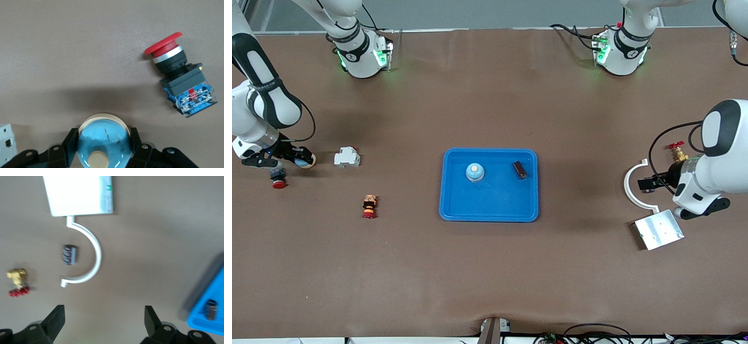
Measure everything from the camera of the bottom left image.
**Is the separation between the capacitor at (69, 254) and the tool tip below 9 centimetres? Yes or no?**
no

